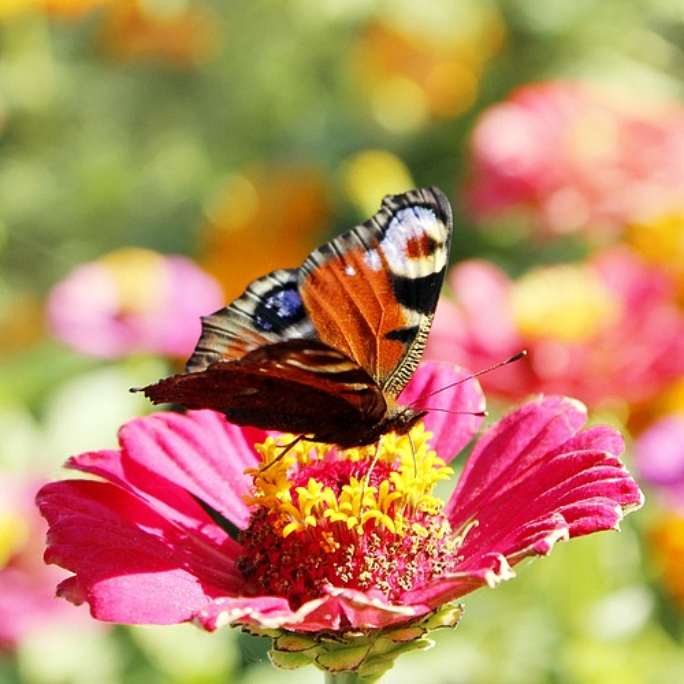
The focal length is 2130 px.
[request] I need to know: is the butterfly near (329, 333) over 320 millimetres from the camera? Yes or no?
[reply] No
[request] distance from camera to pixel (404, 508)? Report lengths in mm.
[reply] 244 millimetres.
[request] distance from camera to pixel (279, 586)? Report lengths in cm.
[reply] Depth: 23.7 centimetres.
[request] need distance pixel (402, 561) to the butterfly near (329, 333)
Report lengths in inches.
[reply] Around 1.1 inches.
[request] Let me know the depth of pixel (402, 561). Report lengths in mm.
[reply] 239 millimetres from the camera.
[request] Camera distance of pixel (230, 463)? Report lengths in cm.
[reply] 26.0 centimetres from the camera.
